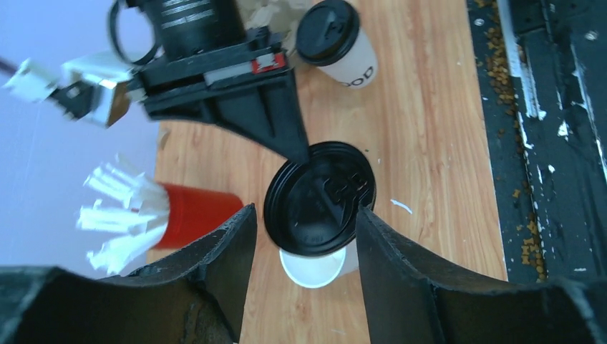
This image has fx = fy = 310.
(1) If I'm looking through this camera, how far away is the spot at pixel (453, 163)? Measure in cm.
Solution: 38.8 cm
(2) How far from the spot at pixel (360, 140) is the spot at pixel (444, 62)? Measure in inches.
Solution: 6.1 in
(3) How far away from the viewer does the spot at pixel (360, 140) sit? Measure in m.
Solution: 0.465 m
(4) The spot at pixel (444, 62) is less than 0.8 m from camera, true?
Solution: yes
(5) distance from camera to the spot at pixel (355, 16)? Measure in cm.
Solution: 37.3 cm
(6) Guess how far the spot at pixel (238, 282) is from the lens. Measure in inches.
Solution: 4.3 in
